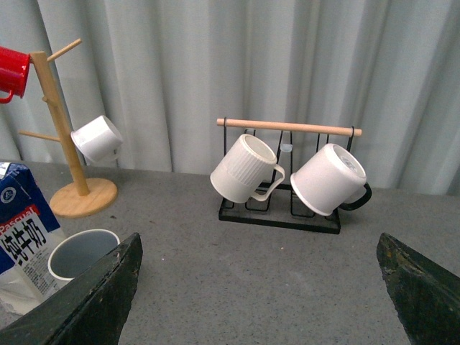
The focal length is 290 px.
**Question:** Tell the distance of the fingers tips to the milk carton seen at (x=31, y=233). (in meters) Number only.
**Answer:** 0.329

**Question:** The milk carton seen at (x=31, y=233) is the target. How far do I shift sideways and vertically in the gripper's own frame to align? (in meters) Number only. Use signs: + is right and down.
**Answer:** [-0.237, 0.150]

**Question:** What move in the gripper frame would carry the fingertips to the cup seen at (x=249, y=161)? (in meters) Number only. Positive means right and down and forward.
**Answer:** [0.021, 0.138, 0.330]

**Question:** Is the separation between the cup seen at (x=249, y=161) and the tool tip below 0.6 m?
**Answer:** Yes

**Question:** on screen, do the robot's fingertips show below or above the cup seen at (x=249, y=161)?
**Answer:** Below

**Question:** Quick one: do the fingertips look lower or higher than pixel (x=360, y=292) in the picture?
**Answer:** Higher

